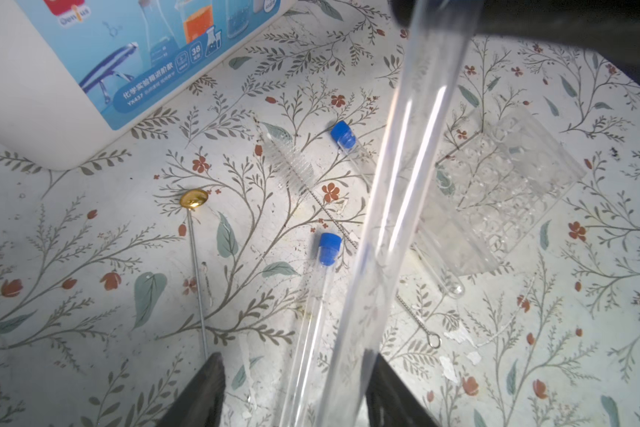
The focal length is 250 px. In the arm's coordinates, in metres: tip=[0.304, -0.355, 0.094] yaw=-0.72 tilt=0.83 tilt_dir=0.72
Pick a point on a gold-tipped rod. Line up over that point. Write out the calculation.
Gold-tipped rod: pixel (197, 270)
Spot straight below the gripper: (275, 348)
Error right in the image: about -0.054 m
Error up in the image: about 0.046 m
Image right, in the arm's axes = (cos(yaw), sin(yaw)) = (cos(-0.72), sin(-0.72)) = (0.752, -0.659)
Image up, in the arm's axes = (-sin(yaw), cos(yaw)) = (0.659, 0.752)
Move = error right * image right + error up * image up = -0.054 * (0.752, -0.659) + 0.046 * (0.659, 0.752) = (-0.010, 0.070) m
Target = tip + move = (0.304, -0.355) + (-0.010, 0.070) = (0.294, -0.285) m
Distance to move = sqrt((-0.010)^2 + 0.070^2) = 0.071 m
Lined up before moving (within 0.02 m)? 0.071 >= 0.02, so no
